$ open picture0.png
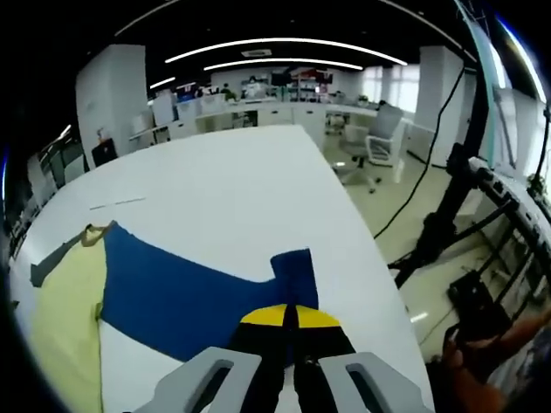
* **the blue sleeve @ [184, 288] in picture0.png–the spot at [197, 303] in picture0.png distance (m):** 0.028
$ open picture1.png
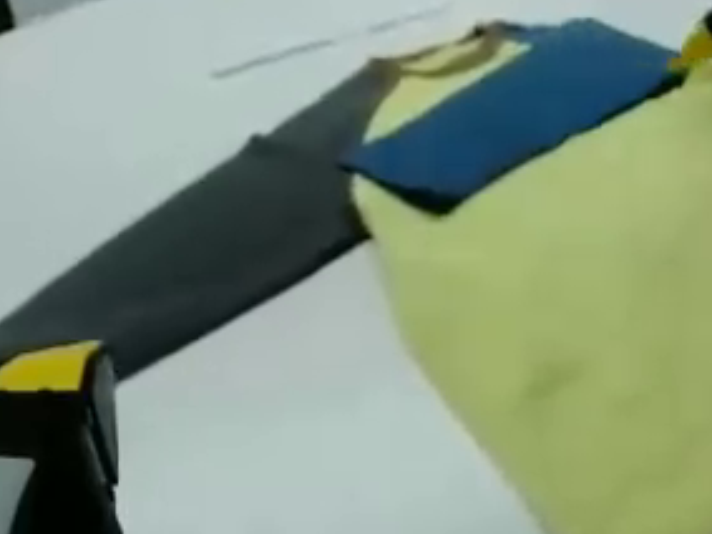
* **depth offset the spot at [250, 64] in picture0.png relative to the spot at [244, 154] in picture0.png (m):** 3.894
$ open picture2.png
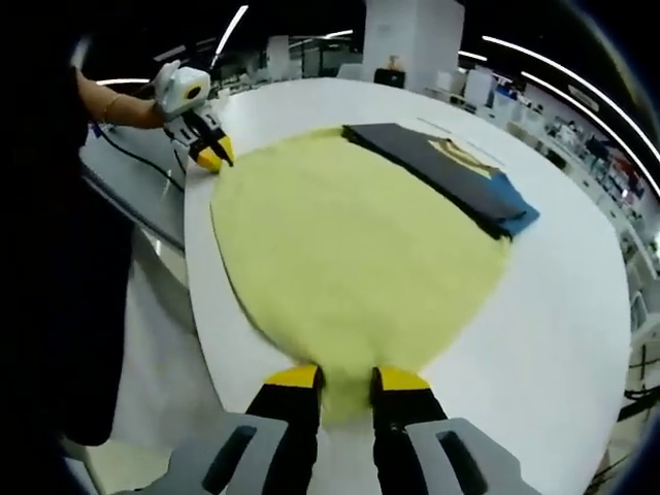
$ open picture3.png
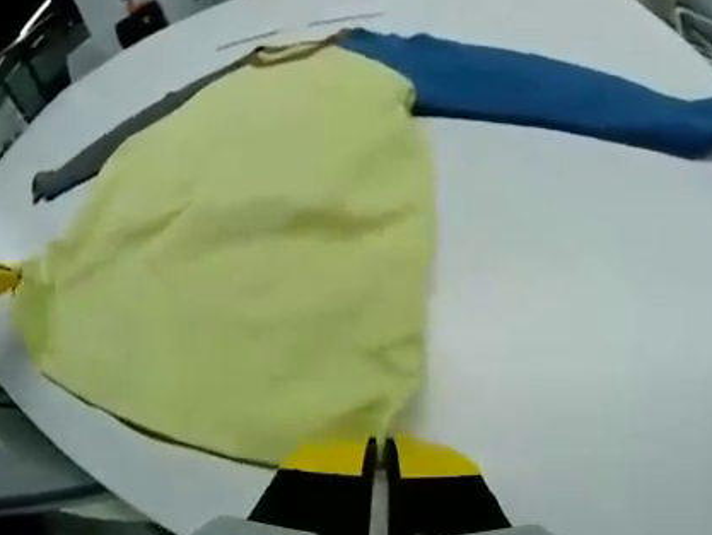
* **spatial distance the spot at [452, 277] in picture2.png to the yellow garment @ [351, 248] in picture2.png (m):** 0.085
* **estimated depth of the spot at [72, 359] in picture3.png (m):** 0.189
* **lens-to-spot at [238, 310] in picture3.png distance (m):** 0.174
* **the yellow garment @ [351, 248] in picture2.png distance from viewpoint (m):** 0.173
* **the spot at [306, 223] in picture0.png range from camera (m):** 0.266
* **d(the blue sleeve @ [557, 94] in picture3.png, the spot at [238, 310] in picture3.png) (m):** 0.262
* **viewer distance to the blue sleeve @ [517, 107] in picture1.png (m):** 0.359
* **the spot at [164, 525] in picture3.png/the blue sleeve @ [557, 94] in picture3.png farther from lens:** blue sleeve @ [557, 94] in picture3.png
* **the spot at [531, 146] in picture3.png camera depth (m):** 0.197
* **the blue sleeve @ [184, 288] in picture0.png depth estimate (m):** 0.180
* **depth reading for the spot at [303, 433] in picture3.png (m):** 0.126
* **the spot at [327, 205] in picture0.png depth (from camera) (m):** 0.301
